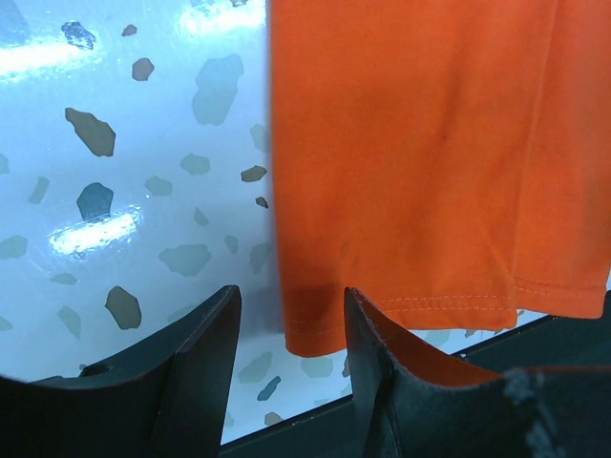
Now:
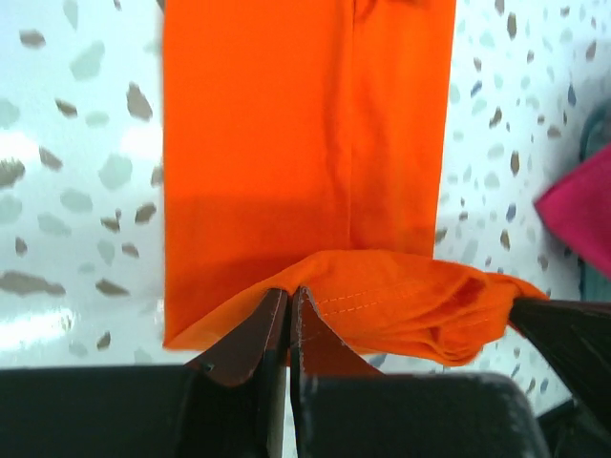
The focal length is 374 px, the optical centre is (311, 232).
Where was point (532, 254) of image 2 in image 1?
out of view
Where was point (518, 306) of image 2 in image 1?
moved
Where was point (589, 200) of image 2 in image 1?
out of view
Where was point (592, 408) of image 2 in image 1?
moved
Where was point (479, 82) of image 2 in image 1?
out of view
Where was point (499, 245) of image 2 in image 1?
out of view
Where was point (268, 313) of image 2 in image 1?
on the gripper
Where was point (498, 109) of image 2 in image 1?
out of view
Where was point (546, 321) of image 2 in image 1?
moved
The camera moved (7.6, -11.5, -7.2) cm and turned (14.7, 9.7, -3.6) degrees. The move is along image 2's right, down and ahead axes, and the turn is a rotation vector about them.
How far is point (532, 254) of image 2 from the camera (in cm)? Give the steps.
In image 1: out of view, so can't triangulate
Estimated depth: about 36.2 cm
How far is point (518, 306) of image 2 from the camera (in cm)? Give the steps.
In image 1: it moved, so can't triangulate
Estimated depth: about 21.3 cm
